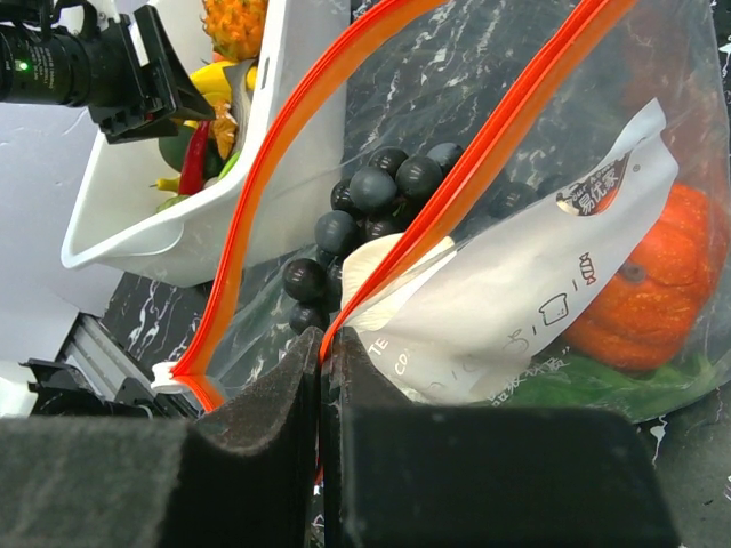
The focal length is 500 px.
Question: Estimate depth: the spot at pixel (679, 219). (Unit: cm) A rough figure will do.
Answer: About 18 cm from the camera.

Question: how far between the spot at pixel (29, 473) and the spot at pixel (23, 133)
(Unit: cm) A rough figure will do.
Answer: Close to 79 cm.

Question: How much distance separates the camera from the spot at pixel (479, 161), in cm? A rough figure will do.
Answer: The spot at pixel (479, 161) sits about 13 cm away.

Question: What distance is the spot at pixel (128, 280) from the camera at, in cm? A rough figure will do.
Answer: The camera is 73 cm from the spot at pixel (128, 280).

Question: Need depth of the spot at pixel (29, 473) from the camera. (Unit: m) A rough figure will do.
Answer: The camera is 0.03 m from the spot at pixel (29, 473).

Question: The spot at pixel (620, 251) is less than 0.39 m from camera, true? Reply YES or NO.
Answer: YES

